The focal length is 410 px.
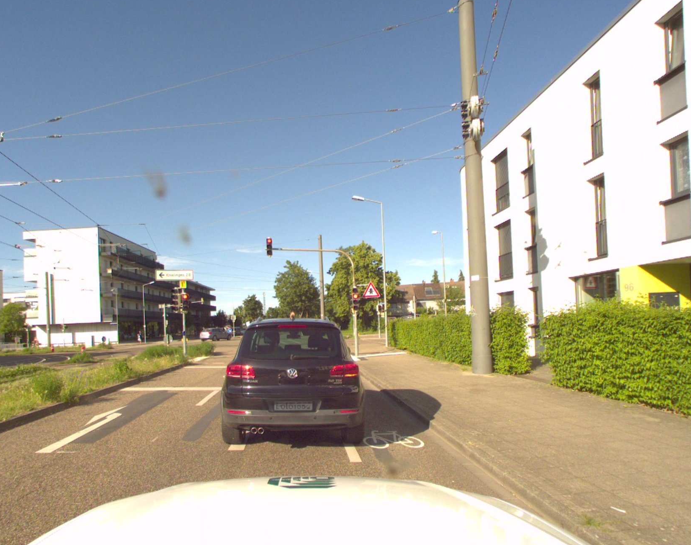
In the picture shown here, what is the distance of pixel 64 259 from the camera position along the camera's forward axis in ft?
174

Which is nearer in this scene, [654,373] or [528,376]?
[654,373]

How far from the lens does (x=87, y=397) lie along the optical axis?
786 cm

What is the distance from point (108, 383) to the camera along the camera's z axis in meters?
9.52

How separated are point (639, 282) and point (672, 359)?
593 cm

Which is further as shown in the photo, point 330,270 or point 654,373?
point 330,270

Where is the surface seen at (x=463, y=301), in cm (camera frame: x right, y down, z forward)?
(1716, 451, 6385)

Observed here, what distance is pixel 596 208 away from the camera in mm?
13289

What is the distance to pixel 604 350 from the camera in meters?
7.46

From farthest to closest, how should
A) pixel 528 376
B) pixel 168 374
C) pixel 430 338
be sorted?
pixel 430 338
pixel 168 374
pixel 528 376

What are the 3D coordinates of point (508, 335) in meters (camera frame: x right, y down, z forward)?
(4.05, 1.63, 10.89)

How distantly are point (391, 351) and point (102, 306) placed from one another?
160 feet

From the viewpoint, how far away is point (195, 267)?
62.6 ft

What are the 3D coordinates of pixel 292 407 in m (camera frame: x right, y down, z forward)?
(-0.64, 1.55, 4.55)

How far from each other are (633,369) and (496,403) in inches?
82.8

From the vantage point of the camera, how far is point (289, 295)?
2674 inches

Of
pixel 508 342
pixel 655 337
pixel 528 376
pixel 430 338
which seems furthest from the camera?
pixel 430 338

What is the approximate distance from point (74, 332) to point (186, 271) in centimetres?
4750

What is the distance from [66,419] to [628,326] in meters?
9.27

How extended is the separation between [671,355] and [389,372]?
22.2ft

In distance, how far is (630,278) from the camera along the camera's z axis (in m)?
11.7

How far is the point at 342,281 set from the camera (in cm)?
4951

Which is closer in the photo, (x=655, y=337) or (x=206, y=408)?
(x=655, y=337)
